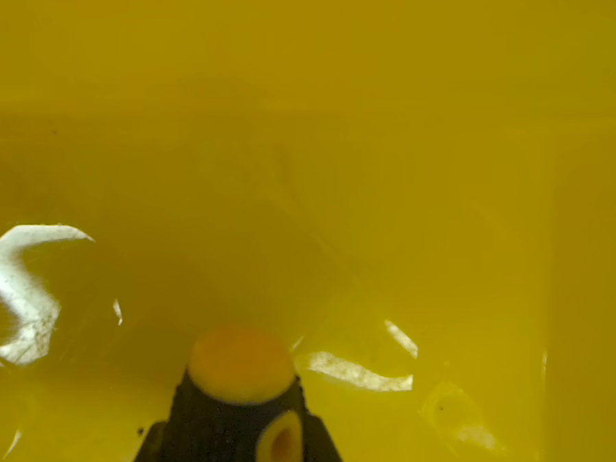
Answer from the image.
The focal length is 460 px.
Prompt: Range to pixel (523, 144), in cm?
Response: 12.6 centimetres

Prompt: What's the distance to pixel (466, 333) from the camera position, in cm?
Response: 13.4 centimetres

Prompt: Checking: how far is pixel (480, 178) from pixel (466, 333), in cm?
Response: 3.9 centimetres

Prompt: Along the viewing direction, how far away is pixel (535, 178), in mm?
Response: 129 millimetres

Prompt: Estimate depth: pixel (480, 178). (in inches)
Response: 4.9 inches

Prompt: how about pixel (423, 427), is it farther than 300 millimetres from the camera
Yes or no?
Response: No

